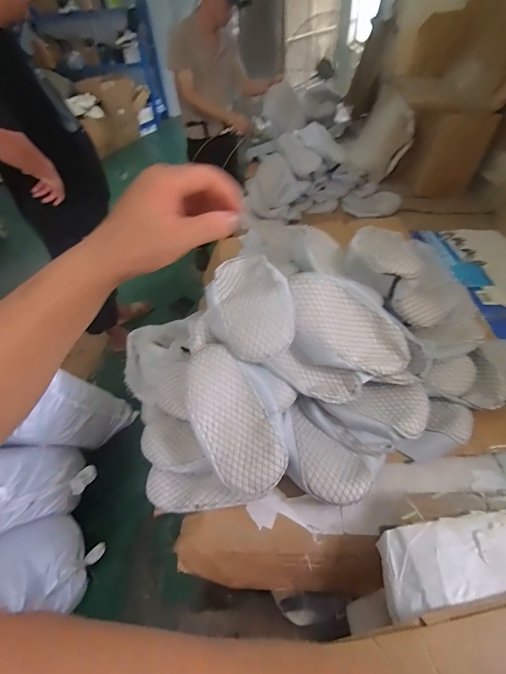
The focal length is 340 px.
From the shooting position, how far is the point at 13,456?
114.7 cm

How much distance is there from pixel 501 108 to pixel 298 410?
61.07 inches

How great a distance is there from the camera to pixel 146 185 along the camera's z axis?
0.839 ft

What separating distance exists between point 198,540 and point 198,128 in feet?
7.174

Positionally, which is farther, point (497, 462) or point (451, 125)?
point (451, 125)

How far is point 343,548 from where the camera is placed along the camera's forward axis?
651mm

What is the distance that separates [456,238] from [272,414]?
118.6 centimetres

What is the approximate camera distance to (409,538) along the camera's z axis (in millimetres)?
582

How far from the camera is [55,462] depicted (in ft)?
4.185

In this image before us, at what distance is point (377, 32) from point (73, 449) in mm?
2788

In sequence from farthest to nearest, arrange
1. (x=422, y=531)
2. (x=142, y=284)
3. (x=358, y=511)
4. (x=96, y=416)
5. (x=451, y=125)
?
(x=142, y=284), (x=451, y=125), (x=96, y=416), (x=358, y=511), (x=422, y=531)

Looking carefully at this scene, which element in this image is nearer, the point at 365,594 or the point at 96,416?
the point at 365,594

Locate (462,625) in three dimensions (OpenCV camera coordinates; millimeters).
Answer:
(300, 413, 483)

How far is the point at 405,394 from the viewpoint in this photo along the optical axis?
773mm

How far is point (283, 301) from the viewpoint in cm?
75.3

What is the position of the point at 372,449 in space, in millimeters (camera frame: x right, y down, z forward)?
(259, 244, 735)

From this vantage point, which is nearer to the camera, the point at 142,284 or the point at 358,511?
the point at 358,511

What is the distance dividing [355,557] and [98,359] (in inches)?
77.73

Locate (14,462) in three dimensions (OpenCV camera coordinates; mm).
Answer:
(-804, 423, 1139)

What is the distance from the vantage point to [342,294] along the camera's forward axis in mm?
778

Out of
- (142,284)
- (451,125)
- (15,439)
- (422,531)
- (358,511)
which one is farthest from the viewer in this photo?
(142,284)

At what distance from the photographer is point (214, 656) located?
0.427 ft

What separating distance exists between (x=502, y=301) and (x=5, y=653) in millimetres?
1360
